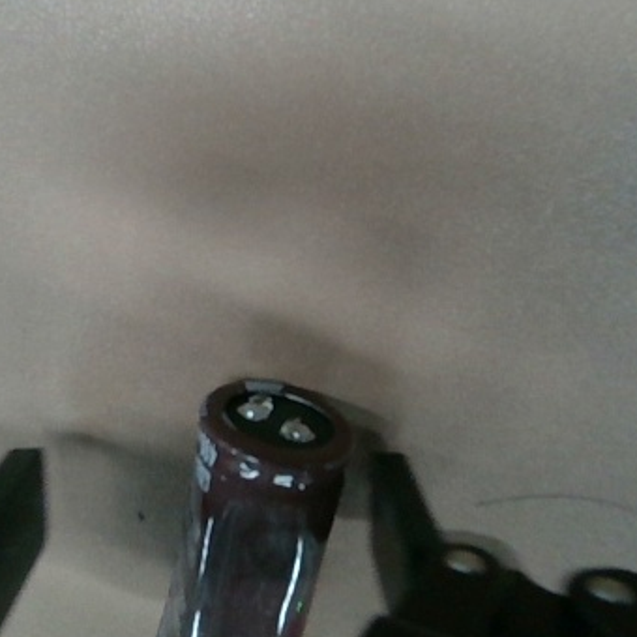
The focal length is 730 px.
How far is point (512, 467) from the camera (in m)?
0.152
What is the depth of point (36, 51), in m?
0.141
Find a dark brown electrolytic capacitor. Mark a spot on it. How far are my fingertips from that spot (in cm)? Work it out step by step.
Where the fingertips would meet: at (205, 505), depth ≈ 16.4 cm
Dark brown electrolytic capacitor: at (272, 456), depth ≈ 12.7 cm
Ahead = object depth − fingertip depth = 12.7 − 16.4 = -3.7 cm
Right of the fingertips ≈ 1.4 cm
Down from the fingertips ≈ -2.3 cm
Total distance = √(ahead² + right² + down²) = √((-3.7)² + 1.4² + (-2.3)²) = 4.6 cm
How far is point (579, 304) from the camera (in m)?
0.142
